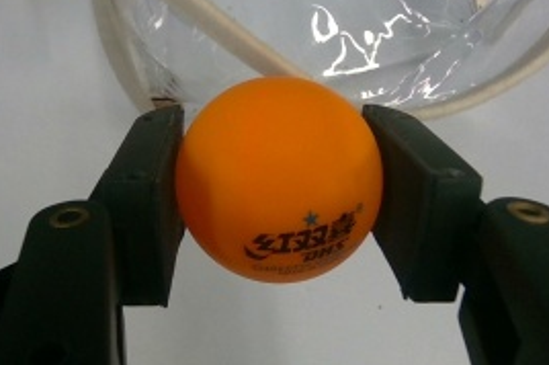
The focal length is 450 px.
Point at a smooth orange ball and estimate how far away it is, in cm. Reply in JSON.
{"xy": [279, 181], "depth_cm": 8.2}
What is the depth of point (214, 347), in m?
0.311
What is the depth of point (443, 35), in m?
0.304
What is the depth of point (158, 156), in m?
0.085
